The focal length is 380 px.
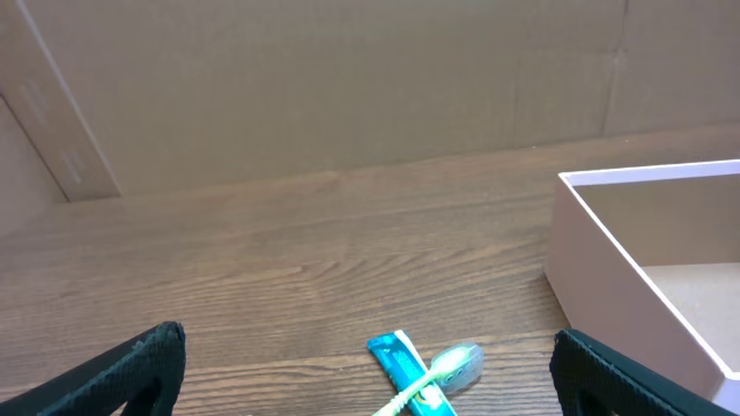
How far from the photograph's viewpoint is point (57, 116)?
21.95 inches

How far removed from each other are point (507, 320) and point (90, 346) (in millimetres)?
371

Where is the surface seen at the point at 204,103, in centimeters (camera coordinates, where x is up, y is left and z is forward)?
(15.7, 24.8, 55.5)

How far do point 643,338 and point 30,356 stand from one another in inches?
18.90

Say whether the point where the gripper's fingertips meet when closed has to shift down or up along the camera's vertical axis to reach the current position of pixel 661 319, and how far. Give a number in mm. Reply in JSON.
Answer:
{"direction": "down", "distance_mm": 20}

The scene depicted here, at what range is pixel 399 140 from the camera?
1.961ft

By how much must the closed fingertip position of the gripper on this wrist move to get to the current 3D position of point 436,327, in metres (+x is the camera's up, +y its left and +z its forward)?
(-0.065, -0.055, 0.216)

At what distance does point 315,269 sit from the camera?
398 mm

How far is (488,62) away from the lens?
0.544 m

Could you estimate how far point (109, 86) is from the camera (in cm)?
53.8

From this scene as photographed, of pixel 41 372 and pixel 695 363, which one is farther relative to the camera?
pixel 41 372

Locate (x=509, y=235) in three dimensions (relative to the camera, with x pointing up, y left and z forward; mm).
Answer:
(-28, -151, 410)

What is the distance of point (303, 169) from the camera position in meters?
0.616

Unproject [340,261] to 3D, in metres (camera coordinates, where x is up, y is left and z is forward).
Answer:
(-0.056, 0.033, 0.405)

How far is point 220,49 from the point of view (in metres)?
0.518

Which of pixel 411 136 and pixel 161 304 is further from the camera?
pixel 411 136

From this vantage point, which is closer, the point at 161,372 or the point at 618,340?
the point at 161,372

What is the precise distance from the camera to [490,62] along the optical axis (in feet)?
1.785

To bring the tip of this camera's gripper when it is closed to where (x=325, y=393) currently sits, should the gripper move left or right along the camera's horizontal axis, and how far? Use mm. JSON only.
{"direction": "left", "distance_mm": 32}

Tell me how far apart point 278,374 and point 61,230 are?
1.568 feet

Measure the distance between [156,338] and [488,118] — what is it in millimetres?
580

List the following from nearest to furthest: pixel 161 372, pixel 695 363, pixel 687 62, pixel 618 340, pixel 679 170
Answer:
pixel 161 372 < pixel 695 363 < pixel 618 340 < pixel 679 170 < pixel 687 62

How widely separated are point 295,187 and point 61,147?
37.3cm

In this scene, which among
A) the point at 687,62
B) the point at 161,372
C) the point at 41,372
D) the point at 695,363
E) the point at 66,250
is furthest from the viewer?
the point at 687,62

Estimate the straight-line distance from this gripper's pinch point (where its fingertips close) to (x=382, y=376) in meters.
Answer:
0.204

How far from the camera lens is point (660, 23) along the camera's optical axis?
0.526 m

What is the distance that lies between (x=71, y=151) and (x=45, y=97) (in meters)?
0.085
